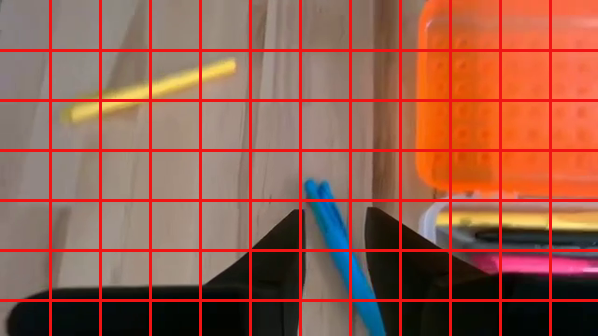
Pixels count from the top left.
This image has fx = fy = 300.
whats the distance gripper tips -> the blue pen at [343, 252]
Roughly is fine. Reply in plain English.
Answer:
The fingertips are 10 centimetres from the blue pen at [343, 252].
